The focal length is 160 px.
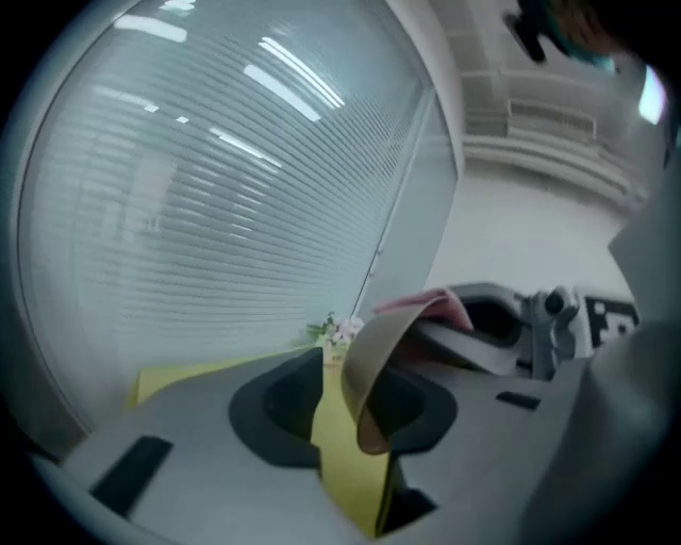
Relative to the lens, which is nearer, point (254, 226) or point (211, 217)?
point (211, 217)

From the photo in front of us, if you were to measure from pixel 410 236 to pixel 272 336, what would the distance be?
0.833m

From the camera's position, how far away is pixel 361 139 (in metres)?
0.435

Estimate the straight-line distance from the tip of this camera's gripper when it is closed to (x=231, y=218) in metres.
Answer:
0.344

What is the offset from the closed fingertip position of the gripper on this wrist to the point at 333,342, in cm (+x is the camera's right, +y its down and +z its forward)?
(-3.3, 15.5, 33.5)

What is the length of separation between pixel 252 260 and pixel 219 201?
15.0 cm

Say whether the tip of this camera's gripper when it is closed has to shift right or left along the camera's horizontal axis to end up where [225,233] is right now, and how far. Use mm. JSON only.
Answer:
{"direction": "left", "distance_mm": 257}

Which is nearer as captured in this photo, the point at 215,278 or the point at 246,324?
the point at 215,278

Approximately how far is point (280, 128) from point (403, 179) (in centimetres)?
56.2

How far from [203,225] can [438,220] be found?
4.712 feet

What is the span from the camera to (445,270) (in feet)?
4.355

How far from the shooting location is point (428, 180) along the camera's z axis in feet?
2.713

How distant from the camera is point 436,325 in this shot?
0.105 metres

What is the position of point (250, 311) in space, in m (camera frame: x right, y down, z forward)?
(-0.245, 0.108, 0.389)

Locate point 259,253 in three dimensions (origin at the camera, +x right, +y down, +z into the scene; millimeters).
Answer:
(-201, -41, 362)

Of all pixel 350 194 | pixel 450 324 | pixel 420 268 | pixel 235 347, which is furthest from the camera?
pixel 420 268

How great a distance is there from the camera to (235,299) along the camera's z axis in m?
0.352

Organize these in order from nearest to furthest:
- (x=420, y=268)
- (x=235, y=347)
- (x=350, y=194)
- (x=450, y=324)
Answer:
(x=450, y=324)
(x=235, y=347)
(x=350, y=194)
(x=420, y=268)

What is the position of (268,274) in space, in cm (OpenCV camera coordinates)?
(-19.1, 0.8, 39.6)

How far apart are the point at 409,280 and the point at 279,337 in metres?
0.906

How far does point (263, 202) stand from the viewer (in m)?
0.327

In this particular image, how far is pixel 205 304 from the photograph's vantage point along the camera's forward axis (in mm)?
302

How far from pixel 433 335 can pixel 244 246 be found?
0.383 metres

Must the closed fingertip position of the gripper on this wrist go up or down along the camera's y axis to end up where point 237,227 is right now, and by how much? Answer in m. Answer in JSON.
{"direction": "up", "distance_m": 0.149}

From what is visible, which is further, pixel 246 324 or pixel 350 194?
pixel 350 194

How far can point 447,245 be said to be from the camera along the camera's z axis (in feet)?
4.400

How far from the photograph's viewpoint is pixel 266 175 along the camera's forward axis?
1.007ft
